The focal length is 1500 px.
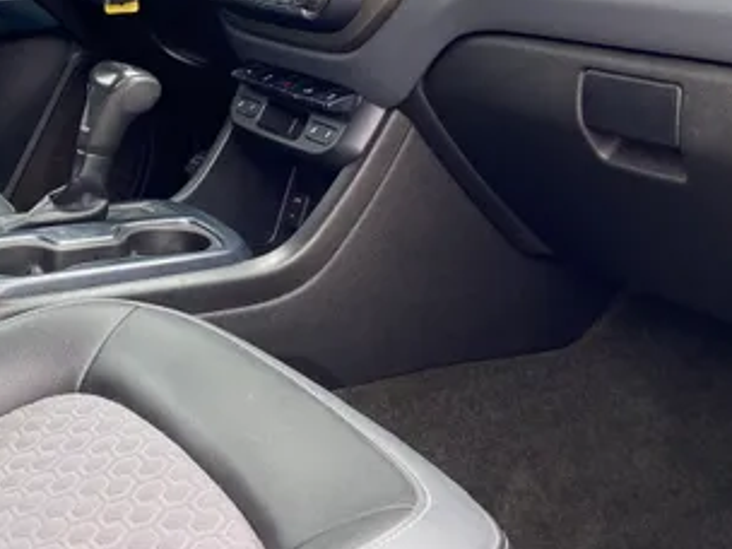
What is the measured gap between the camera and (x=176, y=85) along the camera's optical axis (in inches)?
88.6

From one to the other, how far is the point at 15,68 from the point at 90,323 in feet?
4.37

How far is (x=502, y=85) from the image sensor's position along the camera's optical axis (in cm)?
154

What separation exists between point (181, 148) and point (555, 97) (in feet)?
3.04

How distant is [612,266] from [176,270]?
19.5 inches

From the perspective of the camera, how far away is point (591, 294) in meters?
1.95

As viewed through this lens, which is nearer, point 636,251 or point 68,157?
point 636,251

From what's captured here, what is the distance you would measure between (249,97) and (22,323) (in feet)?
2.64

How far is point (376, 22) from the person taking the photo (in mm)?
1637

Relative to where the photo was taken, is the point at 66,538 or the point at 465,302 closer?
the point at 66,538

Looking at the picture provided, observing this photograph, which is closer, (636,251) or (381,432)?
(381,432)

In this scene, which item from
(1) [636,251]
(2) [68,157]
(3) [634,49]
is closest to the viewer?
(3) [634,49]

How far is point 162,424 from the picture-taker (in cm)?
111

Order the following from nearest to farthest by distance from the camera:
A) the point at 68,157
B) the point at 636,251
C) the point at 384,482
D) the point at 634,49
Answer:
the point at 384,482 → the point at 634,49 → the point at 636,251 → the point at 68,157

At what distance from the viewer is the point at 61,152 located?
2.45m

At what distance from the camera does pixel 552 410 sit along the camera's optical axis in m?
1.93

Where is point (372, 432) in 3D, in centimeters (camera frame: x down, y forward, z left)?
(11, 106, 0)

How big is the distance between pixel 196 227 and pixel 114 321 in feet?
2.10

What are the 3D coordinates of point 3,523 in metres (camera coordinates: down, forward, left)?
(0.17, 1.05, 0.25)

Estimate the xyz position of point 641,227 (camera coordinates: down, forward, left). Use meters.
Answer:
(-0.05, 1.54, -0.28)

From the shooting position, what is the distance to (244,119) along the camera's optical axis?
1.99m

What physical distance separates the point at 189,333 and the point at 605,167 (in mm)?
485

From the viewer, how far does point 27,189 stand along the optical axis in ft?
7.90
